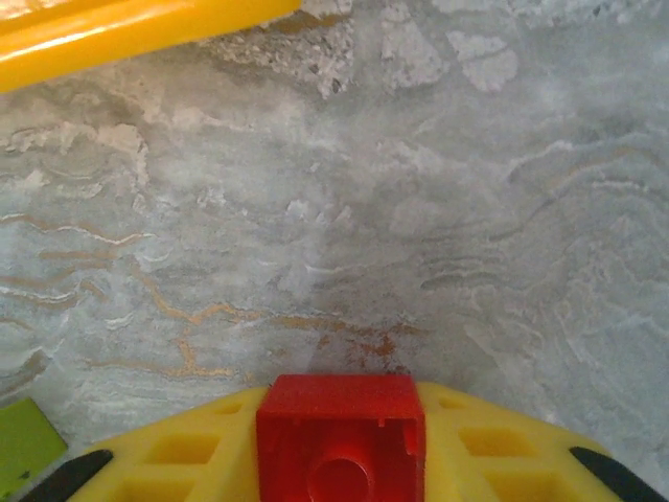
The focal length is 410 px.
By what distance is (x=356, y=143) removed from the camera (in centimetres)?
9.7

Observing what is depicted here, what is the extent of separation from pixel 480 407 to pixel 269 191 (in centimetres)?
6.7

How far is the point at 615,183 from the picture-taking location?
0.09m

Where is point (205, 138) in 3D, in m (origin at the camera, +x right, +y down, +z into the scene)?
(-0.033, -0.028, 0.103)

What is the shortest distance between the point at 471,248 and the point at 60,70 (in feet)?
0.30

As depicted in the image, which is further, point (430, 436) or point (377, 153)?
point (377, 153)

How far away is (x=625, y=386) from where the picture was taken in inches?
3.62

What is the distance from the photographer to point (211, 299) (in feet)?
0.34

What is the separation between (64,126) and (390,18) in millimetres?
89

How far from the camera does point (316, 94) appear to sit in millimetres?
98

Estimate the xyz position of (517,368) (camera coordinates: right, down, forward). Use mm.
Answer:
(43, 27, 95)

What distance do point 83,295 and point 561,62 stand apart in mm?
132

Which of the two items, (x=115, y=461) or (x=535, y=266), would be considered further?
(x=535, y=266)

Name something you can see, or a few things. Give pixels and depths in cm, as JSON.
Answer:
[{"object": "red brick", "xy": [340, 413], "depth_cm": 7.8}]

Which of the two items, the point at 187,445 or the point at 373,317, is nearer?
the point at 187,445

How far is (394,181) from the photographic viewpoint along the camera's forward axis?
0.317 feet

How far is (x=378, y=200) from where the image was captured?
3.83 inches

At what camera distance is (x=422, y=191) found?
96 mm
